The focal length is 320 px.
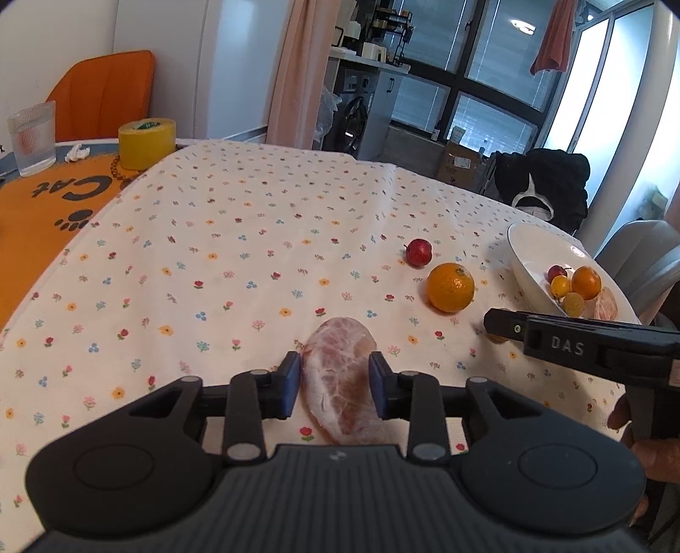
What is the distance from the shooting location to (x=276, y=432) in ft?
0.468

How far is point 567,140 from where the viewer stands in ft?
4.832

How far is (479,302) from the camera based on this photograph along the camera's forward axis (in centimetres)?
25.8

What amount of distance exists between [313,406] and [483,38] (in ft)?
9.702

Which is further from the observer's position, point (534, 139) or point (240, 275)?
point (534, 139)

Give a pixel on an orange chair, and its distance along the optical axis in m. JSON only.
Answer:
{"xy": [106, 94], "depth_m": 0.636}

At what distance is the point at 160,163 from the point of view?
29.5 centimetres

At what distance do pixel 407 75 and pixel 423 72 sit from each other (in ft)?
0.460

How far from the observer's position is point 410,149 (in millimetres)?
2564

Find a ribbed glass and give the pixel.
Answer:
(32, 138)

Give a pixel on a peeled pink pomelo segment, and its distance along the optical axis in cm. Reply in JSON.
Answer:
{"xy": [340, 409], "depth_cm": 13.2}

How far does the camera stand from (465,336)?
0.730ft

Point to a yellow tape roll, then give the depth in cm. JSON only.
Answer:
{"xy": [147, 143], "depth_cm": 30.9}

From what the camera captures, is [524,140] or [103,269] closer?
[103,269]

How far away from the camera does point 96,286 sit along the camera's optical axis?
17.6 cm

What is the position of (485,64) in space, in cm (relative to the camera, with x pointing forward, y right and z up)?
(195.1, 124.4, 184.0)

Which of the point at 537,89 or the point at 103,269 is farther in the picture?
the point at 537,89

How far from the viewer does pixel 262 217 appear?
0.927ft

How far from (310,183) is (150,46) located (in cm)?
85.9

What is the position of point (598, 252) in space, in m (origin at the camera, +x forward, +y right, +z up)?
(0.992, 1.105, 0.136)

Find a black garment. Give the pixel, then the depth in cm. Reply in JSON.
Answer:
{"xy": [544, 187], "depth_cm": 98.5}

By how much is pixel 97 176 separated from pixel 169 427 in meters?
0.389
